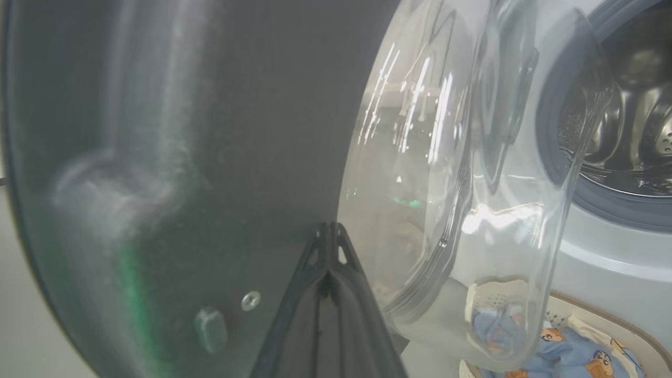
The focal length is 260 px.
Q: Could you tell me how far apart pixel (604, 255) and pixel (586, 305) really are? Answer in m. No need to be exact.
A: roughly 0.10m
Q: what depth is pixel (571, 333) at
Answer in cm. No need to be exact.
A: Somewhere near 42cm.
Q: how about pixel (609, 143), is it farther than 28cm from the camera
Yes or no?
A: yes
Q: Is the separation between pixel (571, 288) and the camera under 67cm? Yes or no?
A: yes
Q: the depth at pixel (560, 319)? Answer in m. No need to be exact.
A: Somewhere near 0.44m.
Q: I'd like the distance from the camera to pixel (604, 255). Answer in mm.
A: Approximately 389mm.
